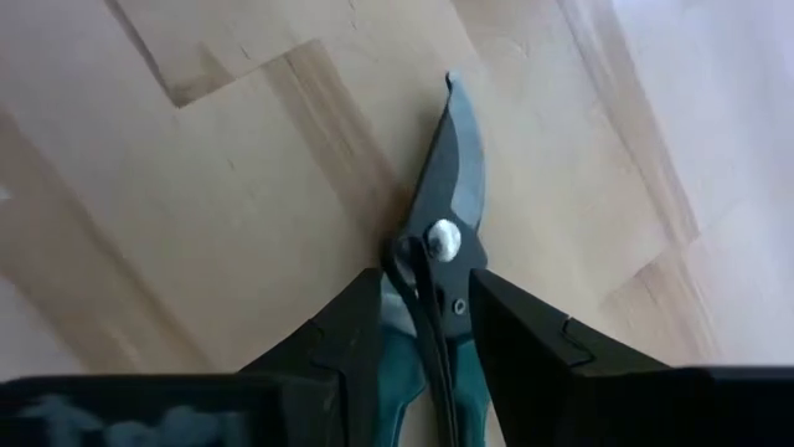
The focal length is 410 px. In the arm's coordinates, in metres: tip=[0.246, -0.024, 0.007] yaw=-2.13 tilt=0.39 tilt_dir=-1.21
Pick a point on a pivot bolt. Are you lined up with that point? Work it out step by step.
Pivot bolt: at (444, 240)
Where the gripper would land: (426, 284)
Offset right in the picture ≈ 0.005 m
Offset up in the picture ≈ 0.013 m
Picture right, in the arm's axes = (cos(yaw), sin(yaw)) = (cos(-2.13), sin(-2.13)) = (-0.531, -0.848)
Picture up, in the arm's axes = (-sin(yaw), cos(yaw)) = (0.848, -0.531)
Move = offset right * picture right + offset up * picture up = 0.005 * (-0.531, -0.848) + 0.013 * (0.848, -0.531) = (0.008, -0.011) m
Target = tip + move = (0.246, -0.024) + (0.008, -0.011) = (0.254, -0.035) m
Length of the move = sqrt(0.008^2 + (-0.011)^2) = 0.014 m
Lined up (within 0.02 m)? 0.014 < 0.02, so yes
